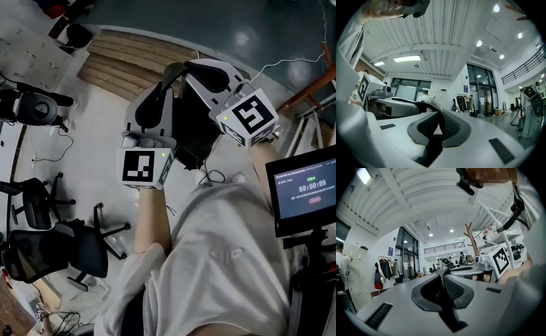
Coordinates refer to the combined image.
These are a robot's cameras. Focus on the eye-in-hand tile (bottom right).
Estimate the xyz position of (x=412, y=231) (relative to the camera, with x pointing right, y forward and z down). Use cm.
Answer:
(-359.9, 548.5, -259.1)

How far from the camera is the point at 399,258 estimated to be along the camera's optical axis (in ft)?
11.636

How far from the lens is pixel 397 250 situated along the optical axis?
3500mm

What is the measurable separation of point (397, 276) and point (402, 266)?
1.775 m

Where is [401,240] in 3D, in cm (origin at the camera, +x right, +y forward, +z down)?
(-396.3, 415.5, -114.0)

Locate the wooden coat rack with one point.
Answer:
(473, 243)

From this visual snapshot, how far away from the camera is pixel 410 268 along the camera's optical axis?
4.849 meters

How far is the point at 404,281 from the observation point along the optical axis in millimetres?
2811

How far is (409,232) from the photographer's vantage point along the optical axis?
5442mm

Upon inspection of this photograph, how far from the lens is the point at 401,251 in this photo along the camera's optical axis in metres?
3.995

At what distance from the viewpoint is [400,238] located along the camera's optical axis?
13.355ft

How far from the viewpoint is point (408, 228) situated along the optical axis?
4.816m

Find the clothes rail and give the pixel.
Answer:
(384, 257)
